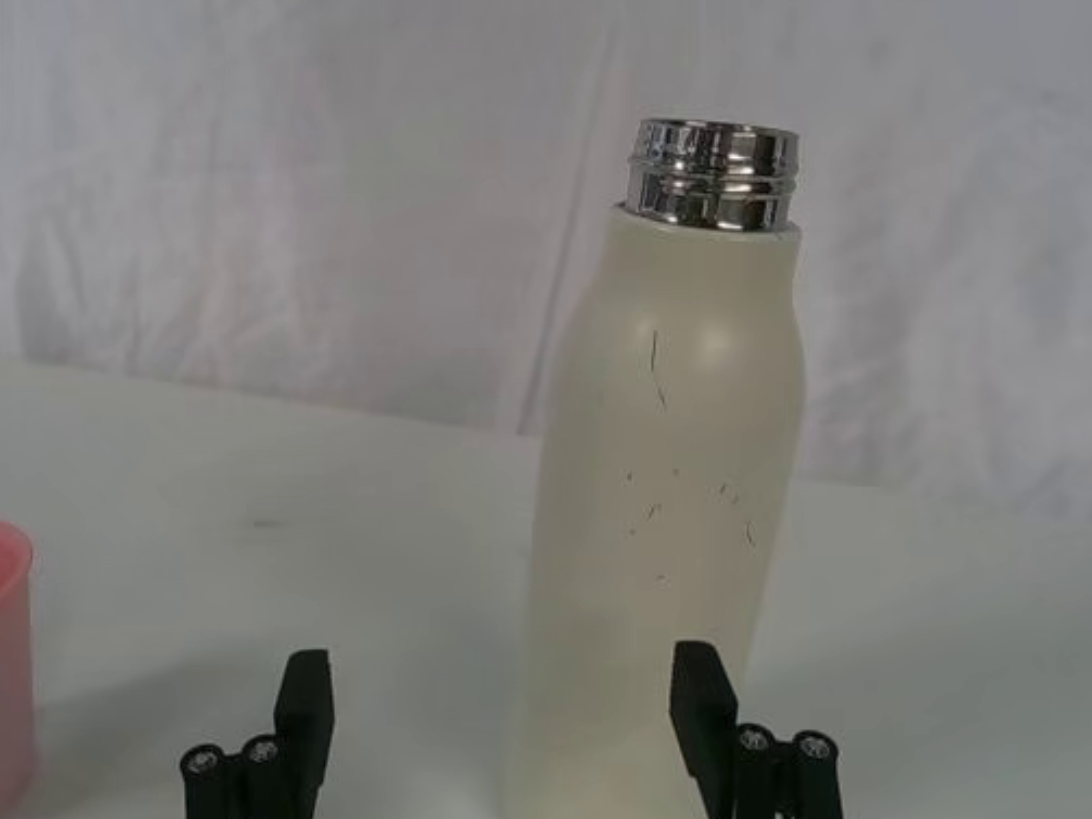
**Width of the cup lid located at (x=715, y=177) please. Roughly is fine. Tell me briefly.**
Around 24 mm, I'd say.

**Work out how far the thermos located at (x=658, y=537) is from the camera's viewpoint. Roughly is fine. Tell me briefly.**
It's about 208 mm away.

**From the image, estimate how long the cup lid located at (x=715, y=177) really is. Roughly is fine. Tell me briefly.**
I'd guess 37 mm.

